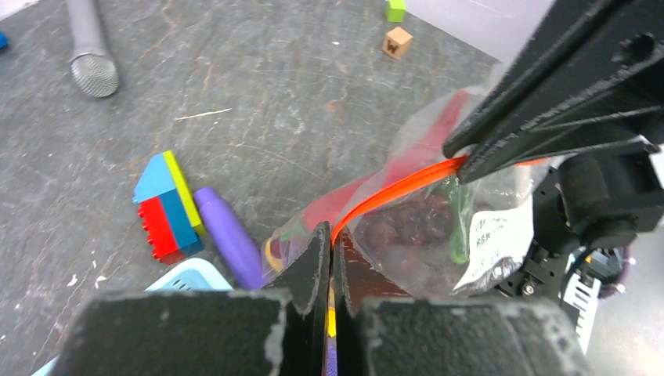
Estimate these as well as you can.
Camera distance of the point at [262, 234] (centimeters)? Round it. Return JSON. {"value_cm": 37}
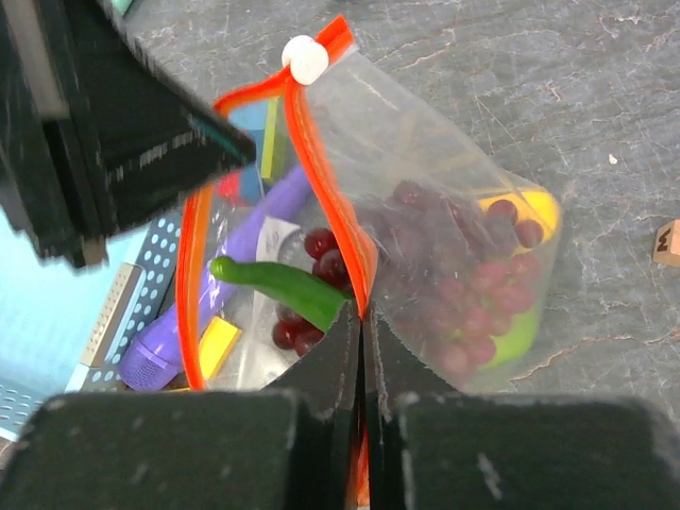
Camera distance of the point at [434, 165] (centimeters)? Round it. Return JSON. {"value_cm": 41}
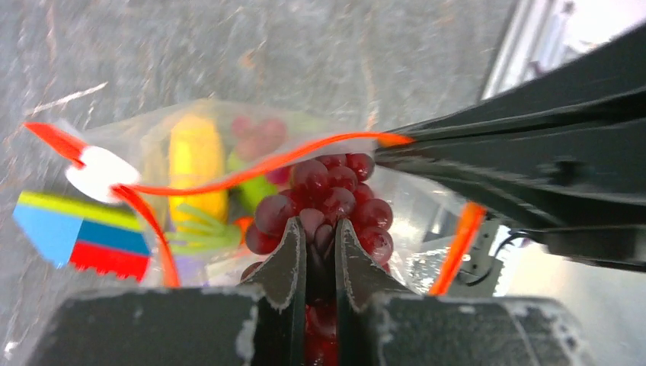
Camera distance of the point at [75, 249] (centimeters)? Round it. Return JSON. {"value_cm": 27}
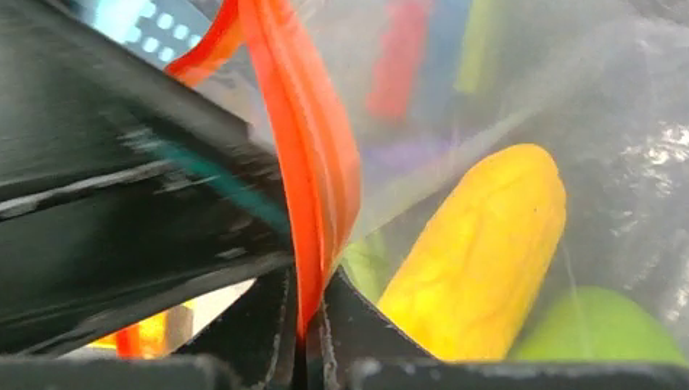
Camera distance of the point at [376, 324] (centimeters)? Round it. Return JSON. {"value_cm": 9}
